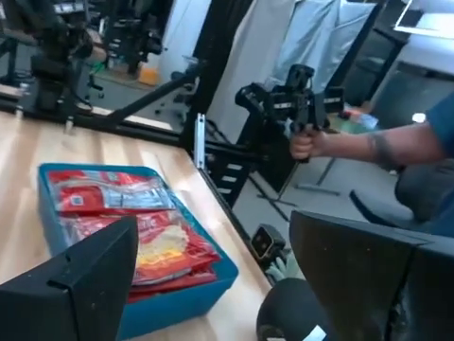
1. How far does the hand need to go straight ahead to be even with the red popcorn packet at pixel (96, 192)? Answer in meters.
0.261 meters.
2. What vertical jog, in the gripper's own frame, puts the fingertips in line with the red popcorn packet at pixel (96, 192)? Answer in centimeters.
Down: 10.1 centimeters.
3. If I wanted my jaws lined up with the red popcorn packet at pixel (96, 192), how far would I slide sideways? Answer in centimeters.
Left: 12.2 centimeters.
